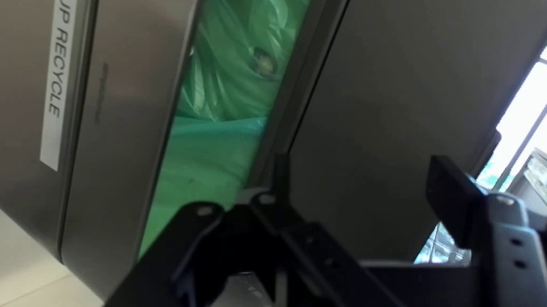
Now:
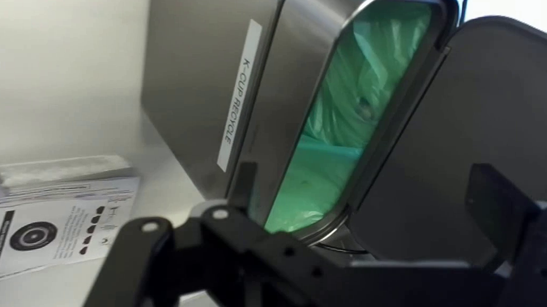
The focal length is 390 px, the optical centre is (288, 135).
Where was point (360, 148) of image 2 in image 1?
[262, 116]
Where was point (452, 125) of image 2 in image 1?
[378, 62]
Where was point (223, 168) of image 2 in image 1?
[52, 165]
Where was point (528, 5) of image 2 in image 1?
hidden
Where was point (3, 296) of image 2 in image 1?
out of view
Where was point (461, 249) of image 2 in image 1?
[402, 222]
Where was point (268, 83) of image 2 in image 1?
out of view
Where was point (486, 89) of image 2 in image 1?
[414, 5]
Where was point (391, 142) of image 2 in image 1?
[303, 100]
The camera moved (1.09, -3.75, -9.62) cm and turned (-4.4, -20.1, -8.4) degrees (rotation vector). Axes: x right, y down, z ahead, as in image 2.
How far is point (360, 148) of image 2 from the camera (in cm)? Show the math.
In image 1: (262, 116)
Lens distortion: small
With the camera's turn undone = (262, 116) rotated by (4.4, 20.1, 8.4) degrees = (407, 91)
Shift in y = 91 - 148 = -57 px
Pixels from centre = 91 - 135 = -44 px
Depth = (focal length * move down - pixels from centre * move ahead) / shift = (390 * (-3.75) - (-44) * (-9.62)) / (-57) = (-1462.5 - 423.28) / (-57) = -1885.78 / (-57) = 33.1 cm
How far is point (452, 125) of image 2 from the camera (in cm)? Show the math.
In image 1: (378, 62)
Lens distortion: small
With the camera's turn undone = (378, 62) rotated by (4.4, 20.1, 8.4) degrees = (560, 43)
Shift in x = 560 - 452 = 108 px
Pixels from centre = 560 - 288 = 272 px
Depth = (focal length * move right - pixels from centre * move ahead) / shift = (390 * 1.09 - 272 * (-9.62)) / 108 = (425.1 - (-2616.64)) / 108 = 3041.74 / 108 = 28.2 cm
